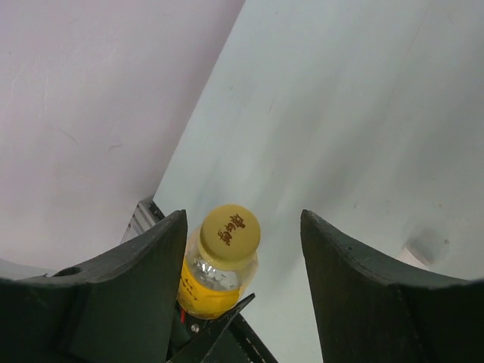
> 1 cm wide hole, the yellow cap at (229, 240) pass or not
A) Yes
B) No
B)
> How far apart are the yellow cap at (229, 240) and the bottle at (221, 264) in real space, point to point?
1.3 cm
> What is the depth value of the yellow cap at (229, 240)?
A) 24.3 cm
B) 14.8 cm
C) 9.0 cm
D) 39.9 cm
B)
